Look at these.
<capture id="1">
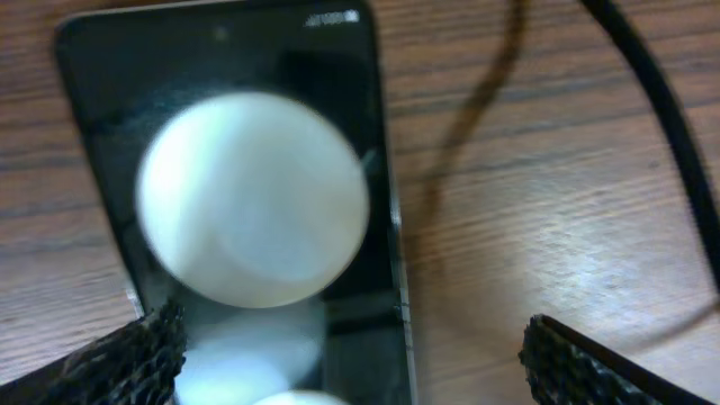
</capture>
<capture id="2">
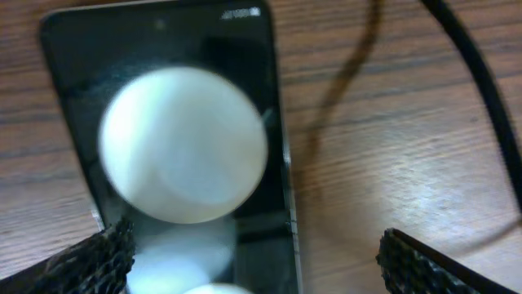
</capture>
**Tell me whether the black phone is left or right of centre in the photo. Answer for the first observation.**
left

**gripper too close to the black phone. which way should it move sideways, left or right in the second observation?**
right

